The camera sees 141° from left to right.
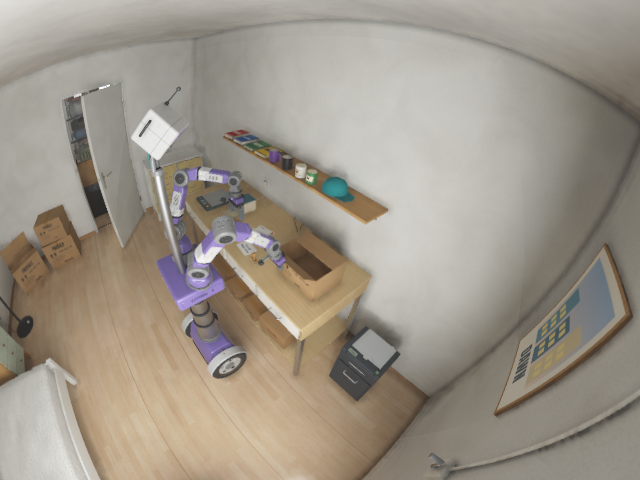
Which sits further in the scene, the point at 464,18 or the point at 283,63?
the point at 283,63

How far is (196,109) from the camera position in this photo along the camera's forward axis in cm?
306.3

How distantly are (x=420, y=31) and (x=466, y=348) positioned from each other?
1.894 meters

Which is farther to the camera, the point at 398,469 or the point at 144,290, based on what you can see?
the point at 144,290

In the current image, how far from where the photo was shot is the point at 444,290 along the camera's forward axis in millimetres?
1445

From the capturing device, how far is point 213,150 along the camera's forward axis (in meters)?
3.067

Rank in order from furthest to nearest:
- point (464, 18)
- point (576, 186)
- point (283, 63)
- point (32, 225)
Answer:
1. point (32, 225)
2. point (283, 63)
3. point (576, 186)
4. point (464, 18)

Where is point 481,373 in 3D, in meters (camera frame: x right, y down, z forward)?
(0.942, 0.779, 1.174)

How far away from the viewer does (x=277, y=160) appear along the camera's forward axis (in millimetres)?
1834

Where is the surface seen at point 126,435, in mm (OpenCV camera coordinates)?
(-1541, 1557, 1235)

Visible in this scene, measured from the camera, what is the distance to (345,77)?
53.47 inches

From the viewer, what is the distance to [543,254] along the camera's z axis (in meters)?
0.926

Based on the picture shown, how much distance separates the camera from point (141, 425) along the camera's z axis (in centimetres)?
135.0

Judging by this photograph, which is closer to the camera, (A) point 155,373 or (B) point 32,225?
(A) point 155,373

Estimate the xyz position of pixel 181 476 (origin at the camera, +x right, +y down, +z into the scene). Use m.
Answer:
(-1.012, 1.727, 1.138)

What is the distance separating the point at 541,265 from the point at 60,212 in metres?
4.516

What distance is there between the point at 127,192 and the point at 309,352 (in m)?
3.077

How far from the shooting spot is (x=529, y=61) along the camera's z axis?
2.131 ft

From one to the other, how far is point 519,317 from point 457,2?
1485mm

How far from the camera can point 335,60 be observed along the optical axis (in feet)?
4.417

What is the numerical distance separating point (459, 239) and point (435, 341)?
2.676 ft

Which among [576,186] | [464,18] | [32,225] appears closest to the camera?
[464,18]

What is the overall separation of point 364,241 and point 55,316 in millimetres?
3428
